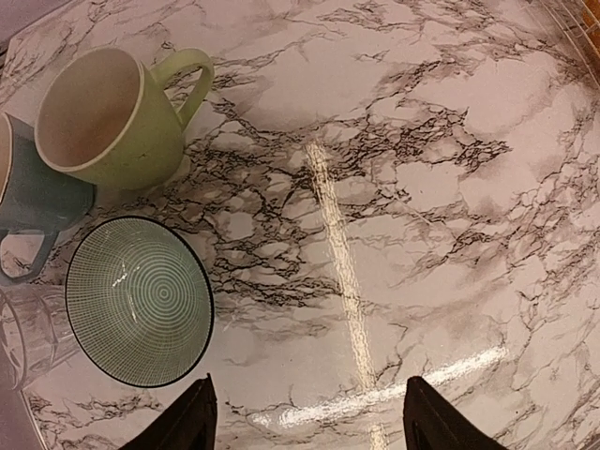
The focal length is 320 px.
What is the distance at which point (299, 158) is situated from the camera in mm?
243

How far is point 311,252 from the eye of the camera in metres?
0.24

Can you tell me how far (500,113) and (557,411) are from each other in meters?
0.32

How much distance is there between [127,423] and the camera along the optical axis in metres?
0.22

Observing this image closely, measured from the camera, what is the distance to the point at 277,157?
243mm

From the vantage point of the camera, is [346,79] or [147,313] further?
[346,79]

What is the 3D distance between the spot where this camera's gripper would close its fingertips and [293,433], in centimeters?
17.8

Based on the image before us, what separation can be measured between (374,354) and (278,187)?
15.1 cm

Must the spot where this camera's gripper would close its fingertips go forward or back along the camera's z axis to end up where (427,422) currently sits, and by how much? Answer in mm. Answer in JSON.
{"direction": "back", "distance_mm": 21}

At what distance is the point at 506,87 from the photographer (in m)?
0.25

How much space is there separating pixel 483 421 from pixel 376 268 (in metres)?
0.19

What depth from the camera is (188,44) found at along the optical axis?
0.816 feet

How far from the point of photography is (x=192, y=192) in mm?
239

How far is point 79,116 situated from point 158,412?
246mm

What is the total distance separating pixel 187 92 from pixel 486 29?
0.32 meters

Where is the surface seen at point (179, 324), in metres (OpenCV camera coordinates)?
(-0.094, 0.069, 0.216)

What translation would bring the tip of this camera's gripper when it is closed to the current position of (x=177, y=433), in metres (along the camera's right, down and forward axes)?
(-0.033, -0.003, -0.030)

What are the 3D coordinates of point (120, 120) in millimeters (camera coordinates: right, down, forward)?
(-146, -87, 210)

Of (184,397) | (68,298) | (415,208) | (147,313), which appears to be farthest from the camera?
(415,208)

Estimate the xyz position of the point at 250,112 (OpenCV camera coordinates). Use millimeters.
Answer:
(-45, -98, 245)

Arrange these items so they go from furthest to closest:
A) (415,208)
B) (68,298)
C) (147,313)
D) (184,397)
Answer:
(415,208) → (147,313) → (68,298) → (184,397)

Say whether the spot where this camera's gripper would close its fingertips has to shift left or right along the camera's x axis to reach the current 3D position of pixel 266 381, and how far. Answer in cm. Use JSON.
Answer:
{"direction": "left", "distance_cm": 3.2}

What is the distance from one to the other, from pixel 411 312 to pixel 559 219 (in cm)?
18.5

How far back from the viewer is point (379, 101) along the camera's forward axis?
9.76 inches

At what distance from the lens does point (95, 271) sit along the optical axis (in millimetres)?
194

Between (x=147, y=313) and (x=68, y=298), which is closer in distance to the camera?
(x=68, y=298)

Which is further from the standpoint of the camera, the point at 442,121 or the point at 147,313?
the point at 442,121
